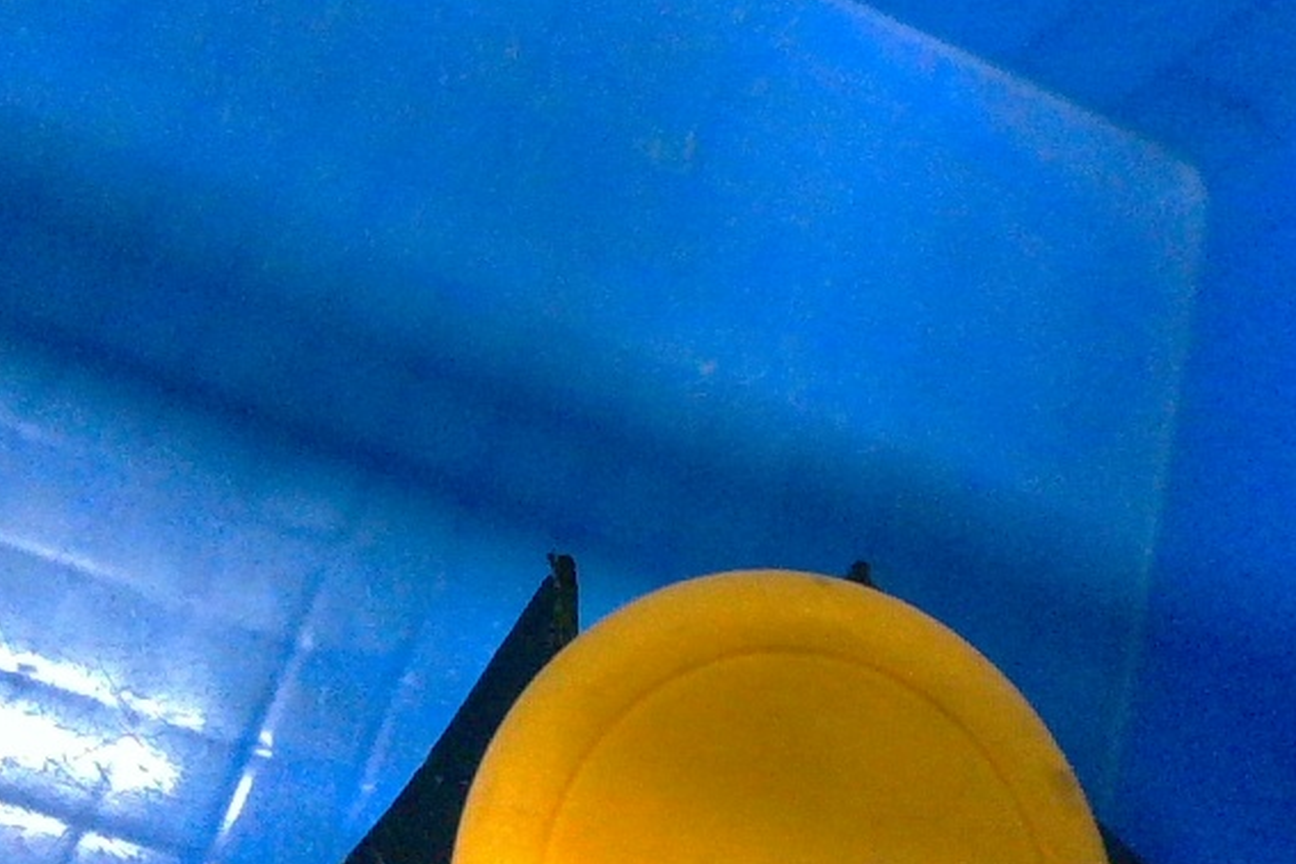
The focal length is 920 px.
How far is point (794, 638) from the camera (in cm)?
6.6
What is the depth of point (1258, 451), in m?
0.202
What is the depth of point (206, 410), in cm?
19.0
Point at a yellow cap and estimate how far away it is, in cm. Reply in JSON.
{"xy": [778, 757], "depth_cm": 6.2}
